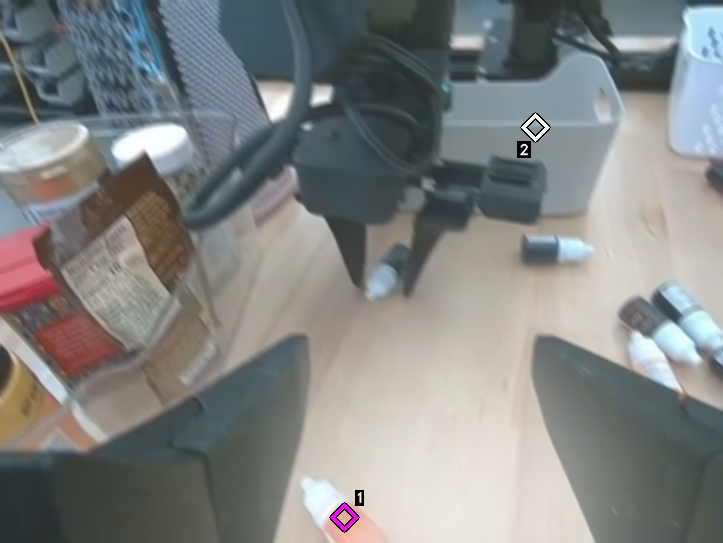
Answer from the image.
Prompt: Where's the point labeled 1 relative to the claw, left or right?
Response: left

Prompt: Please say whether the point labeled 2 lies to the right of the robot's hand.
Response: yes

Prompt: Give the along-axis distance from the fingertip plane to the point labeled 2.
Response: 22.7 centimetres

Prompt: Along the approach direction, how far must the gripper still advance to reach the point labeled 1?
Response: 6.5 centimetres

